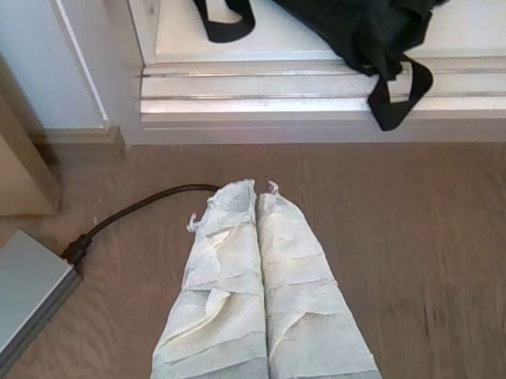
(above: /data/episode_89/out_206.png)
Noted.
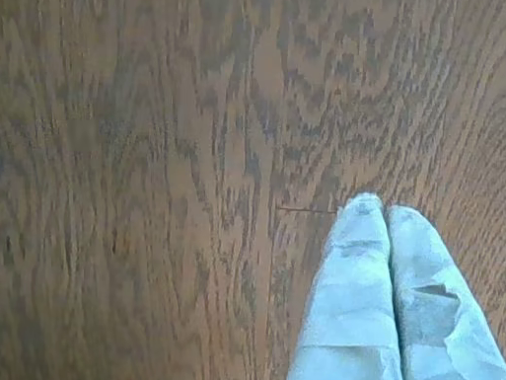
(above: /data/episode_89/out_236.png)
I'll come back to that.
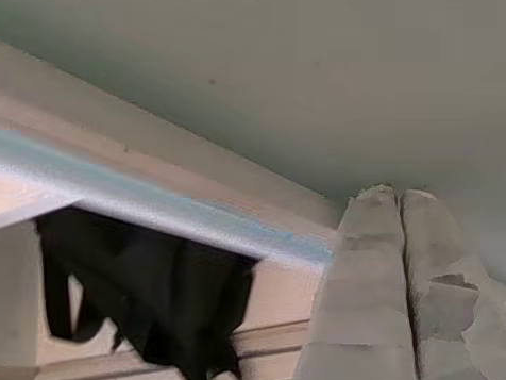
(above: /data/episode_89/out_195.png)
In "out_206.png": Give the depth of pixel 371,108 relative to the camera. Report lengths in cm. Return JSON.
{"estimate_cm": 80.8}

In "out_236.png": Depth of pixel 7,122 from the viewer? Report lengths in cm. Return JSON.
{"estimate_cm": 56.2}

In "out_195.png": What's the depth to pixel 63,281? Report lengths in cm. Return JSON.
{"estimate_cm": 106.3}

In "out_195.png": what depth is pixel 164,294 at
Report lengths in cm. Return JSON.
{"estimate_cm": 85.1}

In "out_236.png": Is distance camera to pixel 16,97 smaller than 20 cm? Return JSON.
{"estimate": false}

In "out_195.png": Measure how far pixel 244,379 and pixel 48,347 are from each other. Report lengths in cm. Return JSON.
{"estimate_cm": 37.2}

